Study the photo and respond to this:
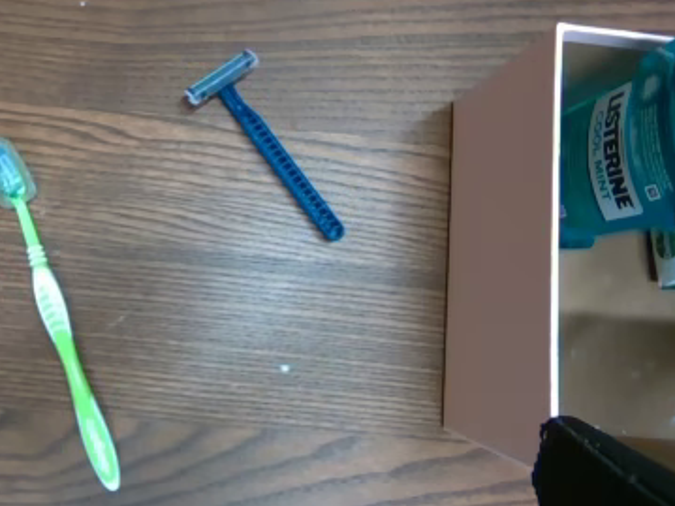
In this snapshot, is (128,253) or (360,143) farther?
(360,143)

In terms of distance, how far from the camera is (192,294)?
319 mm

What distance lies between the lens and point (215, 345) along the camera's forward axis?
320 millimetres

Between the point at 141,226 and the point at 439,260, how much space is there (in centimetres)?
16.5

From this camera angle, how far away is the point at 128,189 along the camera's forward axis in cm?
31.5

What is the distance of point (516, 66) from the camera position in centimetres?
29.6

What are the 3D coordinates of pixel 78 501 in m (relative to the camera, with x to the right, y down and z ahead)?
(-0.130, 0.125, 0.296)

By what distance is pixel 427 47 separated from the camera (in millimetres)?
366

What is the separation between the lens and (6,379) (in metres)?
0.292

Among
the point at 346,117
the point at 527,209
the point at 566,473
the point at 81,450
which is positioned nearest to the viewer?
the point at 566,473

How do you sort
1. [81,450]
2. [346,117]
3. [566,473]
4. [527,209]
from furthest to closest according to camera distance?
[346,117], [81,450], [527,209], [566,473]

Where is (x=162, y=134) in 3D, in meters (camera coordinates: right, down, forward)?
(-0.096, -0.065, 0.323)

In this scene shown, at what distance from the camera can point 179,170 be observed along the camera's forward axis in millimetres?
323

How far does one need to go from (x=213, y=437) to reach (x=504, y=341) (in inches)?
5.96

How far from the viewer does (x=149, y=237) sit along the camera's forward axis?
0.316 meters

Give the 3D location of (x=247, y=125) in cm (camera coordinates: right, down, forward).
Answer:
(-5.0, -7.0, 32.7)

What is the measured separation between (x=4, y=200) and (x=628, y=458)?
11.60 inches

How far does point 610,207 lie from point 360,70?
15.3cm

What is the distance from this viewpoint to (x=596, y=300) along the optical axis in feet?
1.225

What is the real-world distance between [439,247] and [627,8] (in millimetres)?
198

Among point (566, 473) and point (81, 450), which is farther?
point (81, 450)

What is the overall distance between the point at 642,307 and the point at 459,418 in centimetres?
13.4

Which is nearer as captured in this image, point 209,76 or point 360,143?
point 209,76
